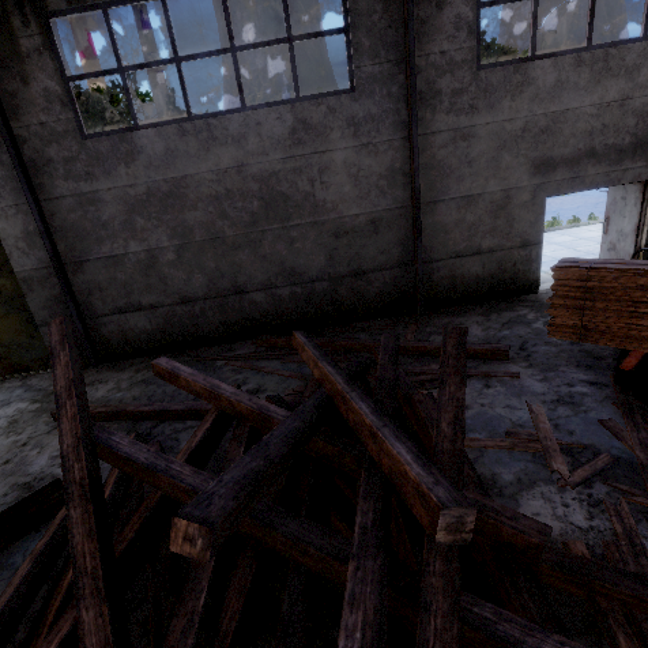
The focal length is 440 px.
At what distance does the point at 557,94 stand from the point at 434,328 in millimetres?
5255

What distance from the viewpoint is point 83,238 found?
9560 mm

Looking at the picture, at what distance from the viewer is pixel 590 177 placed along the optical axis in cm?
1027

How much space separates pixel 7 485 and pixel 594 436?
829 centimetres

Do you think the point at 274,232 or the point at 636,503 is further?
the point at 274,232

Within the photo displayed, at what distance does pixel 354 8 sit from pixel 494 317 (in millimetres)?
6644

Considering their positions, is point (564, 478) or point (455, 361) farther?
point (564, 478)

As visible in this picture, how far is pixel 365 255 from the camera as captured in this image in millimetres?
10301

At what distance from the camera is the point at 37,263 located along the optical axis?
31.5 ft

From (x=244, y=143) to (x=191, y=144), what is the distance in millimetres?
1087

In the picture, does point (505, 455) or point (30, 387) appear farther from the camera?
point (30, 387)

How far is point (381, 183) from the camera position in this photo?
9.85 m

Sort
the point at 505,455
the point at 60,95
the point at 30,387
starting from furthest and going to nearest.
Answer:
the point at 30,387, the point at 60,95, the point at 505,455

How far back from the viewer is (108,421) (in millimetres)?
7622

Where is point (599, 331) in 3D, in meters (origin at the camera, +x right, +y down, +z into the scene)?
(3.35, 0.13, 5.55)

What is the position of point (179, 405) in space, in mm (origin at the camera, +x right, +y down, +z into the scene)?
(-2555, 1440, 7401)

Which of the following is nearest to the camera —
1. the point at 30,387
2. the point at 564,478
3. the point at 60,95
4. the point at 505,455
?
the point at 564,478

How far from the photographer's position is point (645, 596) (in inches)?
131

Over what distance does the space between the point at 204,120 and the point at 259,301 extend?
12.7 feet

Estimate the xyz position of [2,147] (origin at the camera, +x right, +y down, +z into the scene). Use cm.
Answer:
(-653, -352, 887)

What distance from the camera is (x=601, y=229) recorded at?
16965 mm

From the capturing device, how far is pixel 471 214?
10.3 metres

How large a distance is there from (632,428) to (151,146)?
9.57 metres
